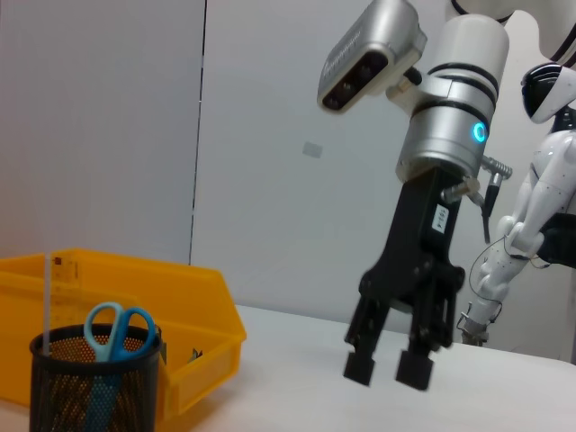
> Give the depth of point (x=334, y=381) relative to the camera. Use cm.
59.4 cm from the camera.
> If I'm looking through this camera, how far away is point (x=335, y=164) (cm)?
That's 83.7 cm.
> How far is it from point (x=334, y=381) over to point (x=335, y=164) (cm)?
I get 35.6 cm.
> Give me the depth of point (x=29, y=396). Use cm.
47.7 cm.
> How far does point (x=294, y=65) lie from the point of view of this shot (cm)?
The depth is 84.5 cm.
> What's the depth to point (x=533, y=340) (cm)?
About 240.2 cm from the camera.
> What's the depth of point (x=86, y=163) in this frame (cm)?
About 69.5 cm.
